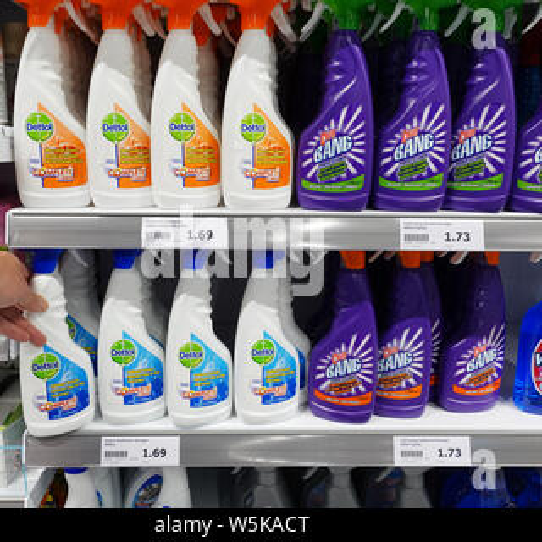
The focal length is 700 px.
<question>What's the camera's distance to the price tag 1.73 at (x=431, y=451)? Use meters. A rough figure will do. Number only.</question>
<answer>0.80</answer>
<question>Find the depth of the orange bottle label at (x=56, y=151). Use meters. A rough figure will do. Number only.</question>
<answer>0.76</answer>
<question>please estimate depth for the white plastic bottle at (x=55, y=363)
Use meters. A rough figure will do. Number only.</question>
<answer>0.78</answer>
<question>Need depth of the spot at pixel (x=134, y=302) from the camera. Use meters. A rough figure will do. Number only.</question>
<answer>0.80</answer>
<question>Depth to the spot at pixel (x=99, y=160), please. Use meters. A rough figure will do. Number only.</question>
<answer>0.75</answer>
